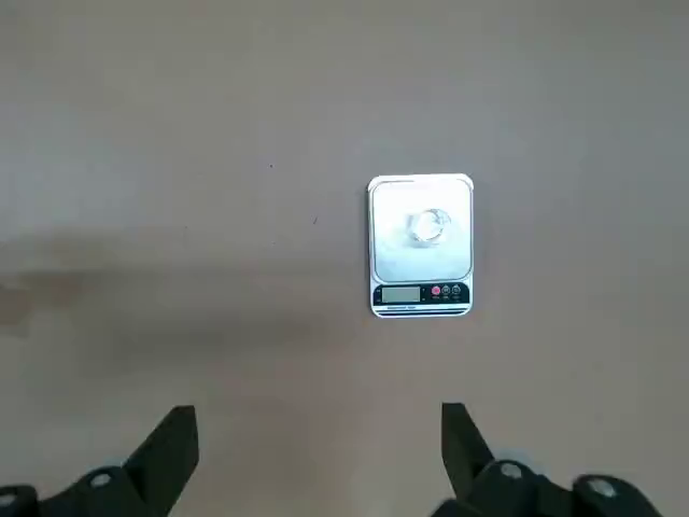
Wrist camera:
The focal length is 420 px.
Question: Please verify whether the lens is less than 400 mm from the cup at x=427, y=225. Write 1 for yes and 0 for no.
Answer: 0

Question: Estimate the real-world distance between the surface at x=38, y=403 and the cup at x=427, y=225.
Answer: 656 mm

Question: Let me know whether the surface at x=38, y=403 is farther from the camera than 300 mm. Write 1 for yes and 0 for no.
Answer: 1

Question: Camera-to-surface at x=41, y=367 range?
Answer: 639 mm

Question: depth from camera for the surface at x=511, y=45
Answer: 573 mm

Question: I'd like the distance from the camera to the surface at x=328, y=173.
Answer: 600 mm

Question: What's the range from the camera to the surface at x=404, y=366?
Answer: 633 mm

